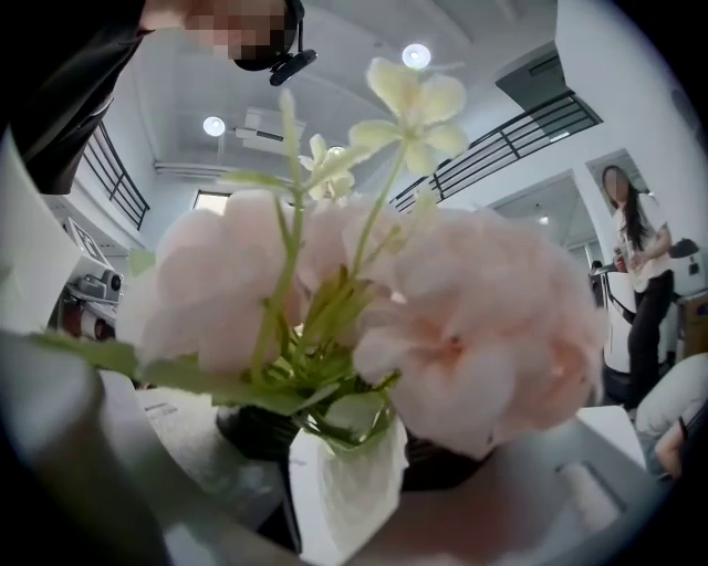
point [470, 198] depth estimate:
8 feet
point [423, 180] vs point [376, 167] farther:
Point [376, 167]
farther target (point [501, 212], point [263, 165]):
Point [263, 165]
